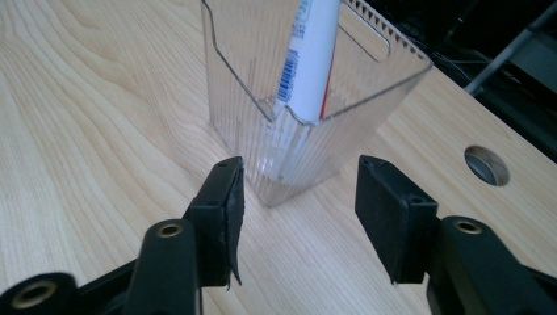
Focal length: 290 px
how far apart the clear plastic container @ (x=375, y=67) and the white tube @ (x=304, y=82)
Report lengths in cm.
approximately 5.1 centimetres
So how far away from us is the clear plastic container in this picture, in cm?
approximately 18.6 centimetres
